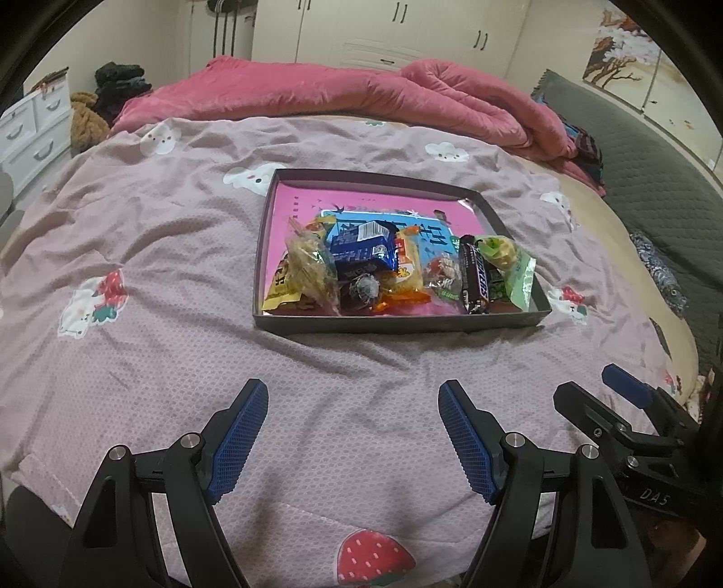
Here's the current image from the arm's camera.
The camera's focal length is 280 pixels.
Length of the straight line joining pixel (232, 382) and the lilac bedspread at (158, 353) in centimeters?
6.9 cm
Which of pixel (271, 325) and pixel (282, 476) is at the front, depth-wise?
pixel (282, 476)
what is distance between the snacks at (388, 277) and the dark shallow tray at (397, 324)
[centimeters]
4.6 cm
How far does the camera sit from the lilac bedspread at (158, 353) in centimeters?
17.7 cm
